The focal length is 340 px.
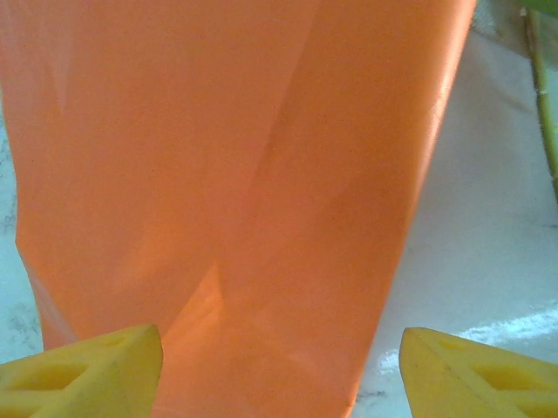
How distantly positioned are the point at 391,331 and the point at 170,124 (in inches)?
5.54

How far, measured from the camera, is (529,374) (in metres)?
0.067

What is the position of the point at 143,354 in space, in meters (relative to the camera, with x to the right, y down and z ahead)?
(-0.033, 0.035, 0.084)

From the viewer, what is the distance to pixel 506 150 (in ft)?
0.349

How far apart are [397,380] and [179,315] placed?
13.0 centimetres

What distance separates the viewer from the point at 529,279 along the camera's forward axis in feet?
0.374

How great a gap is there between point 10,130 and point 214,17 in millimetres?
197

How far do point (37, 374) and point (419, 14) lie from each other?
0.450 ft

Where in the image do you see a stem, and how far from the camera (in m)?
[544,104], 0.099 m

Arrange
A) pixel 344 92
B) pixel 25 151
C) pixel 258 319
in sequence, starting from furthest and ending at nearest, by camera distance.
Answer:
1. pixel 25 151
2. pixel 258 319
3. pixel 344 92

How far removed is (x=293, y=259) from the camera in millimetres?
158

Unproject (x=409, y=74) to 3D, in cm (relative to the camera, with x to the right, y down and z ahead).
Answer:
(4.3, -4.5, 11.2)

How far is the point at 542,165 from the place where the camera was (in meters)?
0.103

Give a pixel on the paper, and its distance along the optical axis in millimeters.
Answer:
(245, 174), 157 millimeters

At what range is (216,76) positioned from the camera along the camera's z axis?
149mm

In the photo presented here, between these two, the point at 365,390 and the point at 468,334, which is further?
the point at 365,390

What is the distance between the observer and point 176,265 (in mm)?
199

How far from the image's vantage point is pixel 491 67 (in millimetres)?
102

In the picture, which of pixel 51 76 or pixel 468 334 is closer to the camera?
pixel 468 334
